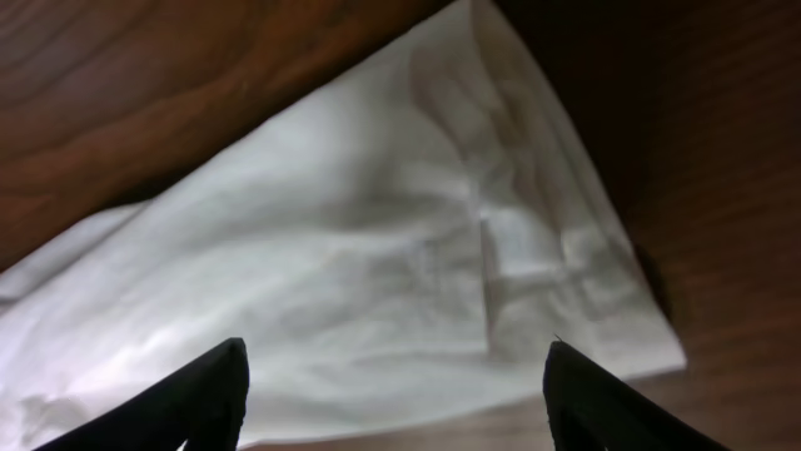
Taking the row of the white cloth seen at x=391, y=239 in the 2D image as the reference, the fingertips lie below it.
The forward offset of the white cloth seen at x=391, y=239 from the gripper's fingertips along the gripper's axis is 2.4 in.
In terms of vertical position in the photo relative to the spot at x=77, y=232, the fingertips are further down.
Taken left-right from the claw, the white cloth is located 0.1 in to the left.
